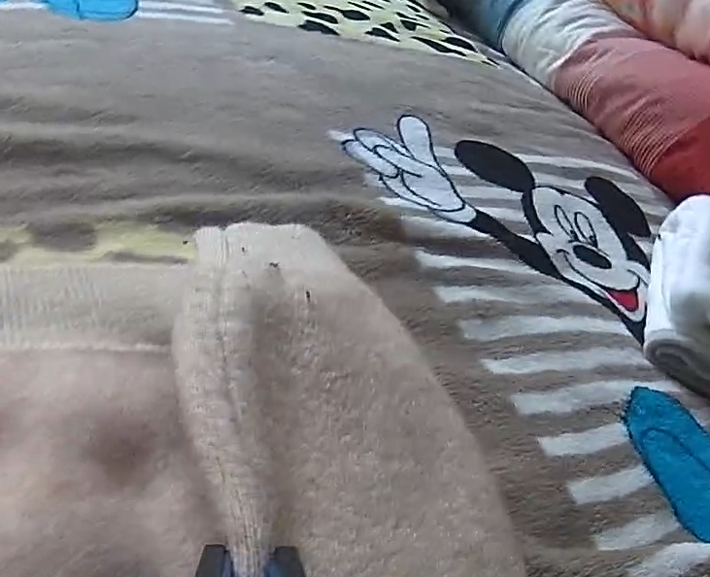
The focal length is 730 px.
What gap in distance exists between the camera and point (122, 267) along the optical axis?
0.858 feet

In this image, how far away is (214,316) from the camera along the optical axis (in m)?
0.19

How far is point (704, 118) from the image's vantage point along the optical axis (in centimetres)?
56.3

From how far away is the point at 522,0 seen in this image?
2.352ft

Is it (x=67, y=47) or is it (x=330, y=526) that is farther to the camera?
(x=67, y=47)

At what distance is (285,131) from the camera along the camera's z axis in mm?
404

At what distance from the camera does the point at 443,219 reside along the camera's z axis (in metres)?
0.39

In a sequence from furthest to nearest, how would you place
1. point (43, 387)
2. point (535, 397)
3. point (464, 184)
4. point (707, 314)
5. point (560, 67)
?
point (560, 67) → point (464, 184) → point (707, 314) → point (535, 397) → point (43, 387)

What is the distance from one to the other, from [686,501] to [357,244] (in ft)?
0.64

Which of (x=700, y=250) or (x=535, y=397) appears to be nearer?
(x=535, y=397)

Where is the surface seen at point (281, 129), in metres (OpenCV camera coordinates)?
(-0.040, -0.090, 0.404)

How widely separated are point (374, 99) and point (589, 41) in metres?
0.28

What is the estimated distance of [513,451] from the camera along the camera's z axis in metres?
0.27

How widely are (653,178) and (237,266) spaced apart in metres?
0.50

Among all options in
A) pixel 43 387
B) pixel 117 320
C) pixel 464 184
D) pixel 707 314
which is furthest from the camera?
pixel 464 184

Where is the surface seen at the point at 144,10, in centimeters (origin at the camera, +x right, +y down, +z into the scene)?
(-14.7, -21.0, 49.5)

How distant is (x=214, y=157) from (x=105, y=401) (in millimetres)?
184

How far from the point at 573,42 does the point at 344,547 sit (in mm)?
621

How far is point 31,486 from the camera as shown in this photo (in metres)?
0.17

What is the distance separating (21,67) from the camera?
36.1cm

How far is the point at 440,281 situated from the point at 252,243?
14.3cm

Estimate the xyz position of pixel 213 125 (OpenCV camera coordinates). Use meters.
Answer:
(-0.073, -0.088, 0.376)

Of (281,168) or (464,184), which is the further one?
(464,184)
